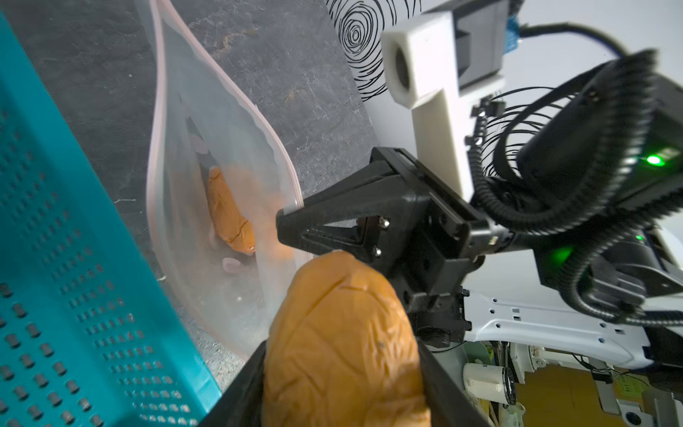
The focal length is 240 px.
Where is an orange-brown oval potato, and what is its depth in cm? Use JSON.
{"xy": [342, 359], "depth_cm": 6.9}
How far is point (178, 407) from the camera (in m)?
0.154
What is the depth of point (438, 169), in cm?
14.6
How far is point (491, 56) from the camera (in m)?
0.106
